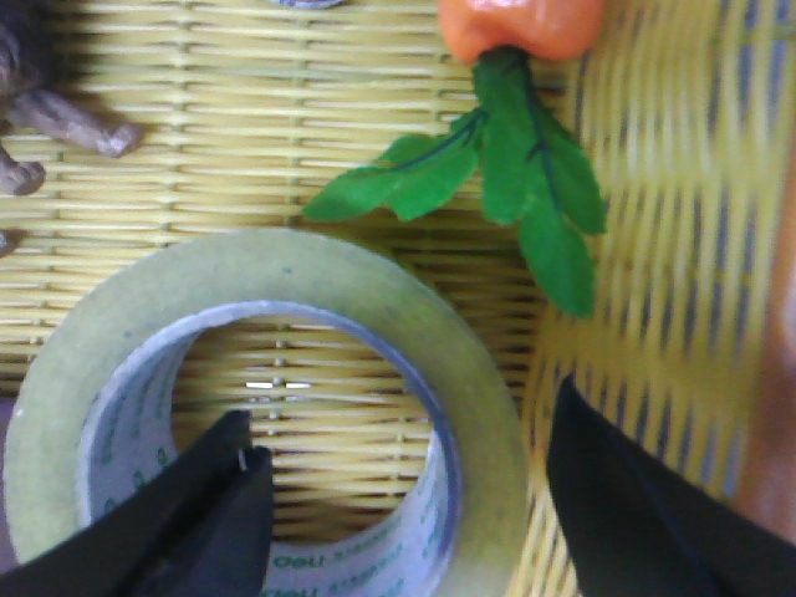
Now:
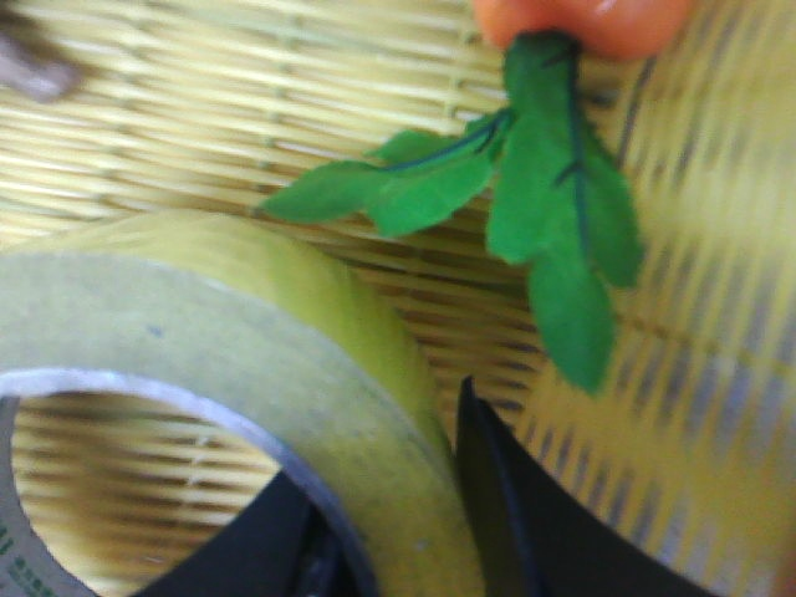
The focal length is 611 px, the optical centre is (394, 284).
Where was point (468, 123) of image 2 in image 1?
[451, 123]
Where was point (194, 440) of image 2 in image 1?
hidden
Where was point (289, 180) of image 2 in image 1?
[316, 191]
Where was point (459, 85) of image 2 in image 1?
[440, 94]
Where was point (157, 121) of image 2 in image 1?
[204, 159]
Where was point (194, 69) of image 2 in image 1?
[228, 113]
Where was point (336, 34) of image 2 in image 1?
[337, 69]
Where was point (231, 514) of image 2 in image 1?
hidden
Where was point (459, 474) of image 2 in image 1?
on the gripper
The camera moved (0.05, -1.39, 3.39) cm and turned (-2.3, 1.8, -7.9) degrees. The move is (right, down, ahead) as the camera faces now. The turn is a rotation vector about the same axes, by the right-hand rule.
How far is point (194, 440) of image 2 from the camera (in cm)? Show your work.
Same point in image 1: hidden, so can't triangulate
Depth by eye: about 16.5 cm
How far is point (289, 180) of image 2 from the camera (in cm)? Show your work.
Same point in image 1: (316, 191)
Lens distortion: small
Without the rotation = (316, 191) rotated by (2.3, -1.8, 7.9) degrees = (311, 154)
Disparity in y = 154 - 180 = -26 px
Pixels from centre = 154 - 284 = -130 px
Depth = (focal length * move down - pixels from centre * move ahead) / disparity = (611 * (-1.39) - (-130) * 3.39) / (-26) = (-849.29 - (-440.7)) / (-26) = -408.59 / (-26) = 15.7 cm
